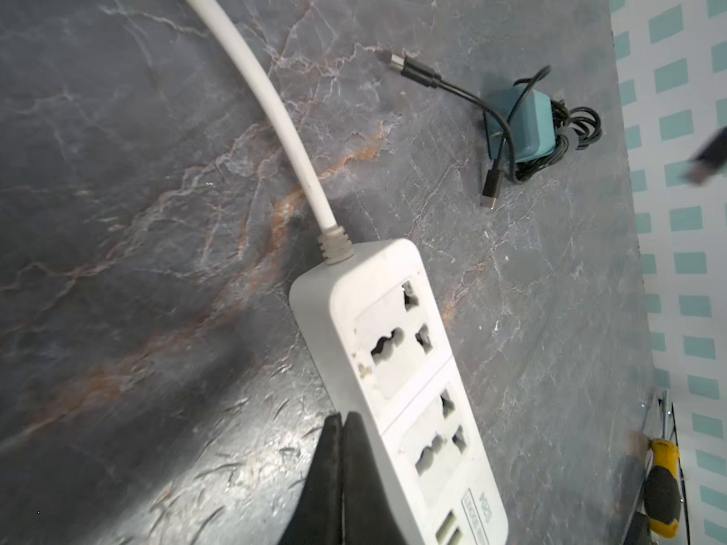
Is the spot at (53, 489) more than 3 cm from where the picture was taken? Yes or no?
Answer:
Yes
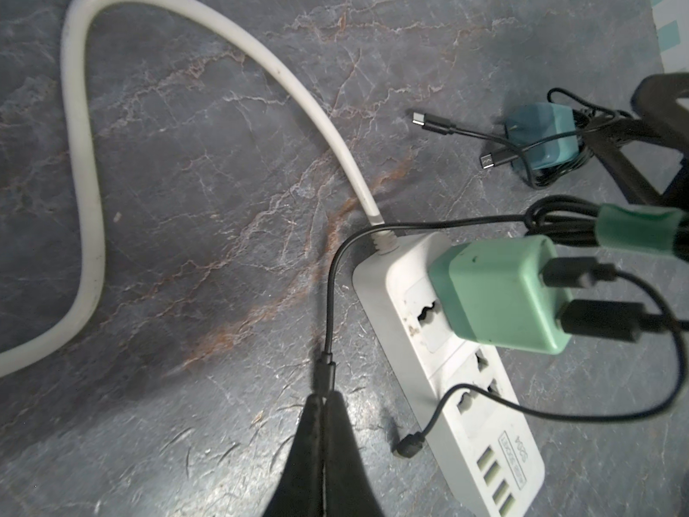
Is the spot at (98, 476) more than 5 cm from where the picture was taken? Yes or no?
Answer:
Yes
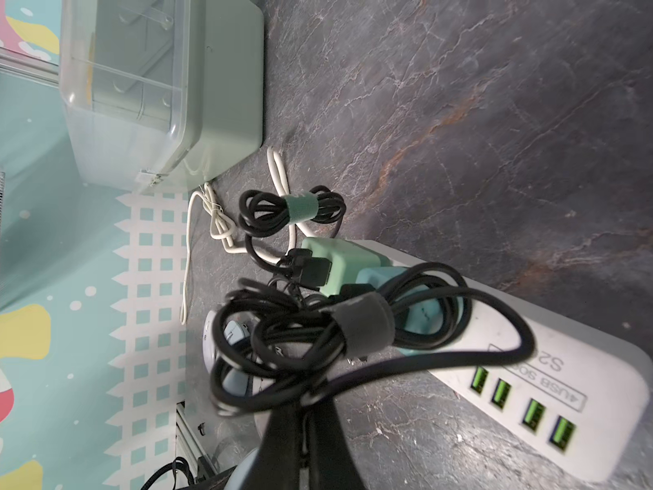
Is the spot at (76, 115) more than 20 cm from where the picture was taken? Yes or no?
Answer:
Yes
